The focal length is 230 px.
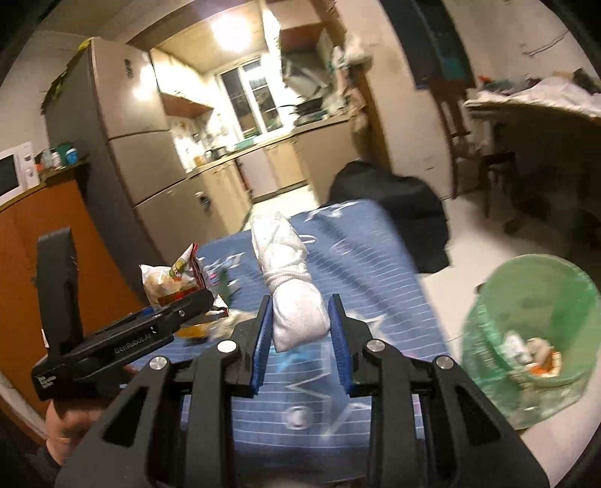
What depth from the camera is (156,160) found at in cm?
105.4

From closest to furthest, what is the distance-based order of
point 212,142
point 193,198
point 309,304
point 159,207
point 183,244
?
point 309,304
point 159,207
point 183,244
point 193,198
point 212,142

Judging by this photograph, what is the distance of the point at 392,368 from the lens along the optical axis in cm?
6.2

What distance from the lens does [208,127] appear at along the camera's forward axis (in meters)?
3.18

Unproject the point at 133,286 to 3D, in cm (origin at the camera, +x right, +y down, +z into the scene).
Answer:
(-93.6, 20.4, 101.3)

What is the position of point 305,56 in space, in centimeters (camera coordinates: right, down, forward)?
(2.3, -203.3, 179.0)

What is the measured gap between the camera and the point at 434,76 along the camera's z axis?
116.9 centimetres

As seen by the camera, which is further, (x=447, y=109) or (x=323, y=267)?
(x=447, y=109)

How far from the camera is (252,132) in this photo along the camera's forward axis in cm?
344.2

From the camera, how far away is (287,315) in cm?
10.5

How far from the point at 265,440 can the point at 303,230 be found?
1.483 feet

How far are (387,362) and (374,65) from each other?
172.6 centimetres

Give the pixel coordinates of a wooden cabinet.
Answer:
(94, 250)

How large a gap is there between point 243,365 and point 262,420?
0.19 metres

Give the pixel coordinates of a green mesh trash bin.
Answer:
(534, 338)

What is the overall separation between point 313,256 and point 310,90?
8.912ft

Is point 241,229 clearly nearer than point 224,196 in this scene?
No

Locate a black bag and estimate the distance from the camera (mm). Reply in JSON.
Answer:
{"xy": [394, 203], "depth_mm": 1170}

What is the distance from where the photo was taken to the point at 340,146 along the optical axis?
1669 mm

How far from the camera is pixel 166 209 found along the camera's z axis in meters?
1.09
